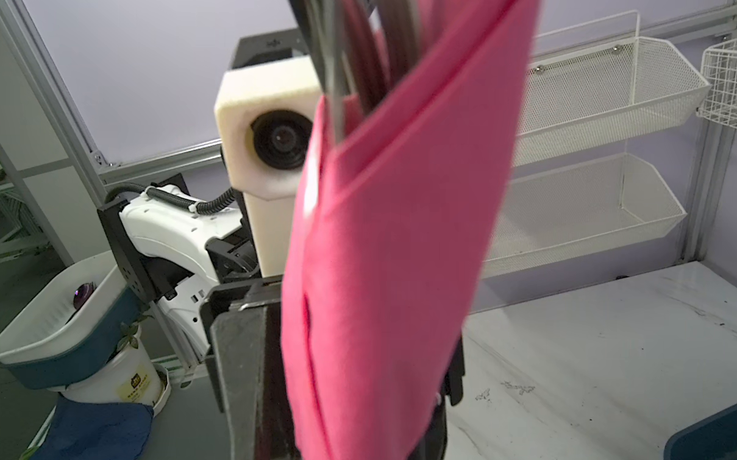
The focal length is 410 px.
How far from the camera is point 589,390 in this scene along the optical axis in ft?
2.021

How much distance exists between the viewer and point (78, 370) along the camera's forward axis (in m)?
0.613

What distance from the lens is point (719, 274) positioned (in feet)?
2.631

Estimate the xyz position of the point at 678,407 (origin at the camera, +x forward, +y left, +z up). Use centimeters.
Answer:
(57.1, -41.5, -22.5)

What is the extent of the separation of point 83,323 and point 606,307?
2.862 ft

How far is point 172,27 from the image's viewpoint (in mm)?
581

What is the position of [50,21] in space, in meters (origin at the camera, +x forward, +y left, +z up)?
(0.561, 0.448, 0.275)

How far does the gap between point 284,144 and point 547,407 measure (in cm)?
61.8

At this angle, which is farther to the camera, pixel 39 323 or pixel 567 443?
pixel 39 323

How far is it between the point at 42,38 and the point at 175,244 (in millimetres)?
433

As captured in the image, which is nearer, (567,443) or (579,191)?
(567,443)

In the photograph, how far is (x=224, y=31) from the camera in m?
0.591

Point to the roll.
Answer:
(387,270)

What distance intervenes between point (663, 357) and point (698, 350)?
0.051m

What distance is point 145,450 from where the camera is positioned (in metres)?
0.665

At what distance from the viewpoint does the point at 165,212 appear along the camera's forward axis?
1.305 feet

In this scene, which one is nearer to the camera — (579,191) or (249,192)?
(249,192)

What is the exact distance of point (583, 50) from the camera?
2.096ft
